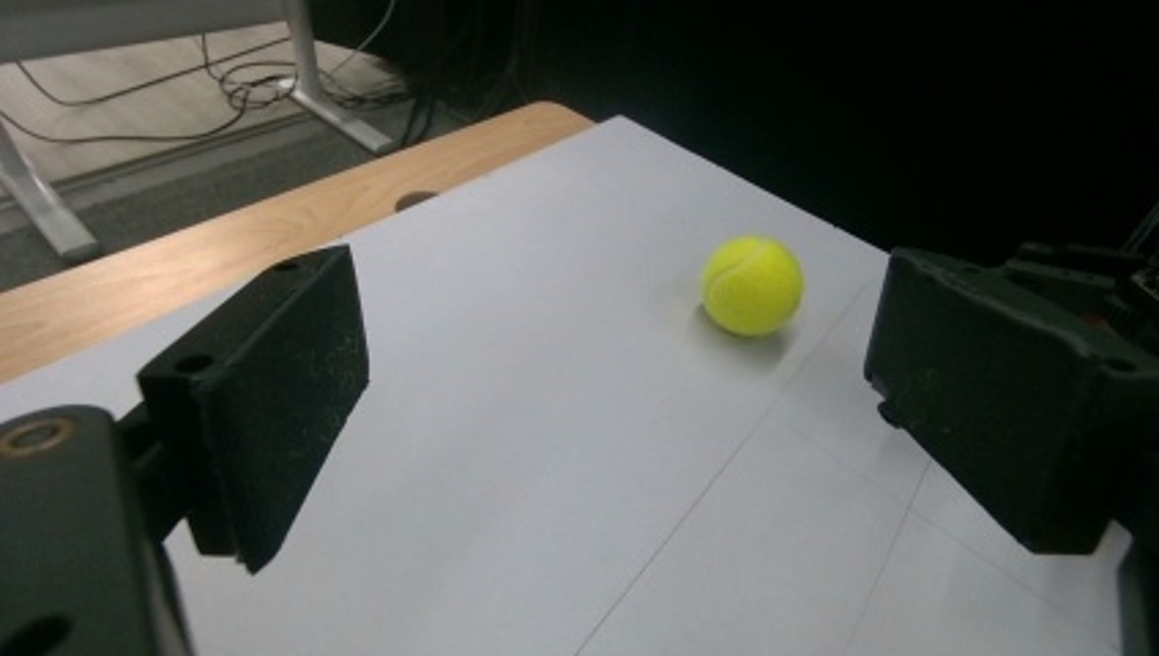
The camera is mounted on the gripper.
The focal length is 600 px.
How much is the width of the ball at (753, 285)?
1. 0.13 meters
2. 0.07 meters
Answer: 2
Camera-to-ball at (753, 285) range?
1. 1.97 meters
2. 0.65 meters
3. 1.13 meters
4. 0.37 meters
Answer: 4
